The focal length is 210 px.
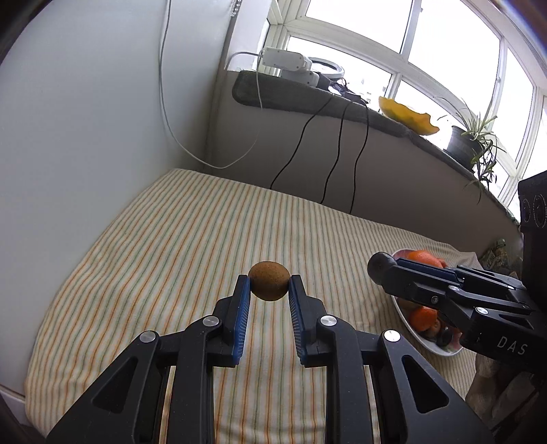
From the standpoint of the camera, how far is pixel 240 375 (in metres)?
0.136

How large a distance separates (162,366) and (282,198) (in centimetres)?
31.2

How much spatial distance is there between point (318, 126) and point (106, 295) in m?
0.477

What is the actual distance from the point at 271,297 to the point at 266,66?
1.770 feet

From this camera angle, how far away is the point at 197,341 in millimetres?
66

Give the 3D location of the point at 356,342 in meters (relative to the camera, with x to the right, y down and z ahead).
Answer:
(0.032, 0.042, 0.064)

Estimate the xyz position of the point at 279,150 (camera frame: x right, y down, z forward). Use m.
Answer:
(0.023, -0.176, 0.463)

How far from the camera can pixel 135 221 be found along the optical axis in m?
0.232

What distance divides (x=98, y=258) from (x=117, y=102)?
0.584ft

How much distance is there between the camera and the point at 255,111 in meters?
0.424

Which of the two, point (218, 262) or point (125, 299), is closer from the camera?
point (125, 299)

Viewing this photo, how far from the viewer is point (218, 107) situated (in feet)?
1.417

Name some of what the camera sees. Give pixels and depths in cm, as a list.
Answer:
- brown kiwi (268, 281): 11.6 cm
- striped cloth (178, 239): 23.0 cm

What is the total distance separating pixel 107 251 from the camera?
0.615 feet

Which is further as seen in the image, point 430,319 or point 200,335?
point 430,319

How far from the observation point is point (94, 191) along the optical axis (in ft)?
0.576

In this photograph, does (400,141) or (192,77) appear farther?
(400,141)

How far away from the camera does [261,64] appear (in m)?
0.435
